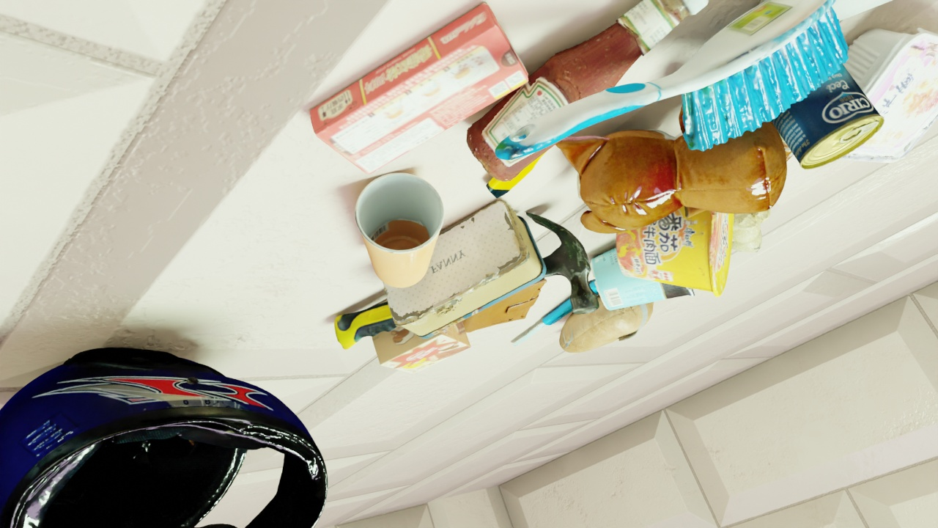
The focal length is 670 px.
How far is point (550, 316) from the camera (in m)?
1.12
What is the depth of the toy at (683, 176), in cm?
64.3
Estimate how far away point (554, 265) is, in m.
0.78
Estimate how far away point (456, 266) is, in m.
0.70
